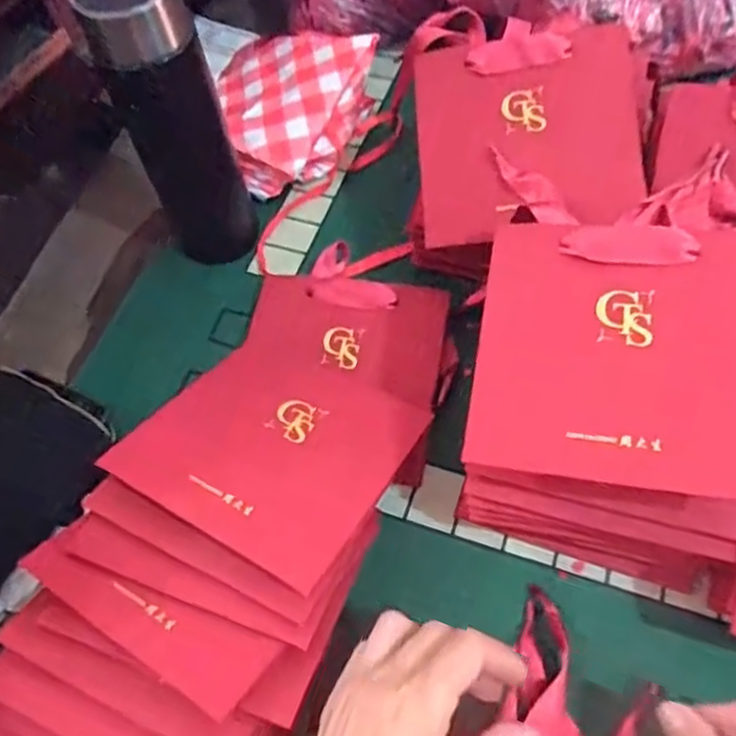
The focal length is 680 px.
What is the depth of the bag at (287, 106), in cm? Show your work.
Endpoints: (277, 37), (277, 196)
True size ≈ 13.7 cm
Apparent size = 196 - 37 = 159 px
Distance from the camera = focal length · true size / apparent size = 680 · 13.7 / 159 = 58.6 cm
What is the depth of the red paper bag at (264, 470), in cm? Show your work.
Endpoints: (182, 390), (372, 509)
True size ≈ 13.3 cm
Apparent size = √((372 - 182)² + (509 - 390)²) = 224 px
Distance from the camera = focal length · true size / apparent size = 680 · 13.3 / 224 = 40.4 cm
